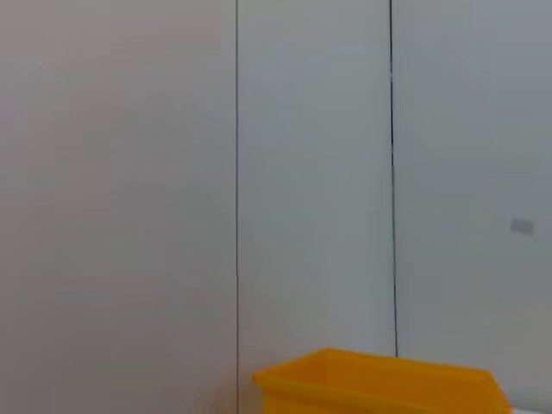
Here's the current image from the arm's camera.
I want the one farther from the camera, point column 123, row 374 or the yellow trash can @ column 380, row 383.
The yellow trash can @ column 380, row 383, by depth.
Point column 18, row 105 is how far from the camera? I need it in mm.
About 390 mm from the camera.
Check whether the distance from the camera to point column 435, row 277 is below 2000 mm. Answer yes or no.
yes
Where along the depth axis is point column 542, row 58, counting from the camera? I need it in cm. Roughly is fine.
Estimated at 78 cm.
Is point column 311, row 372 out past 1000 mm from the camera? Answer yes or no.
no
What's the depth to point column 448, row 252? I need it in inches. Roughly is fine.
The depth is 34 in.
